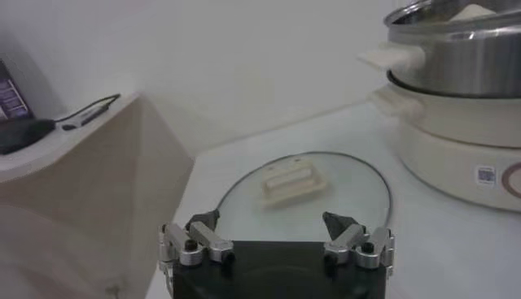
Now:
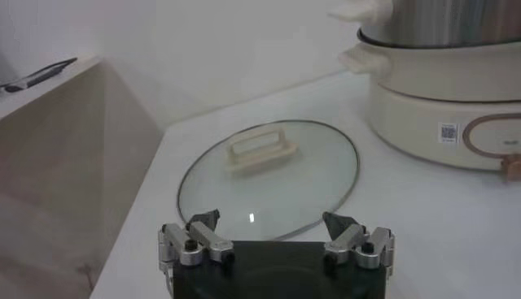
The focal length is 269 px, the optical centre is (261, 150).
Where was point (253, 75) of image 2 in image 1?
[281, 106]
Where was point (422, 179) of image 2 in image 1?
[459, 220]
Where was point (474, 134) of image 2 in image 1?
[513, 178]
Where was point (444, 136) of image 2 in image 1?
[481, 178]
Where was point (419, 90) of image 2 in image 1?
[453, 133]
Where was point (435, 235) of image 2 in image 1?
[477, 282]
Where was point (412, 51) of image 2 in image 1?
[445, 98]
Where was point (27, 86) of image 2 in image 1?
[81, 125]
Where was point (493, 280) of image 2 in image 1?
out of view
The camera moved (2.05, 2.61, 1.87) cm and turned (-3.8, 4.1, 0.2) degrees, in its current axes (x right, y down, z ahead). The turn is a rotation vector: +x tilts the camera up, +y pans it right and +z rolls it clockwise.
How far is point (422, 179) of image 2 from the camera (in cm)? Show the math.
Same point in image 1: (459, 220)
Lens distortion: small
Corrected for the turn = (459, 220) rotated by (3.8, -4.1, -0.2) degrees = (428, 198)
Shift in y = 198 - 179 = 19 px
Pixels from centre = 198 - 150 = 48 px
Depth = (focal length * move down - pixels from centre * move ahead) / shift = (269 * 2.61 - 48 * 1.87) / 19 = (702.09 - 89.76) / 19 = 612.33 / 19 = 32.2 cm
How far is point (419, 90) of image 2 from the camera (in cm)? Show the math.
Same point in image 1: (453, 133)
Lens distortion: small
Corrected for the turn = (453, 133) rotated by (3.8, -4.1, -0.2) degrees = (426, 116)
Shift in y = 116 - 90 = 26 px
Pixels from centre = 116 - 150 = -34 px
Depth = (focal length * move down - pixels from centre * move ahead) / shift = (269 * 2.61 - (-34) * 1.87) / 26 = (702.09 - (-63.58)) / 26 = 765.67 / 26 = 29.4 cm
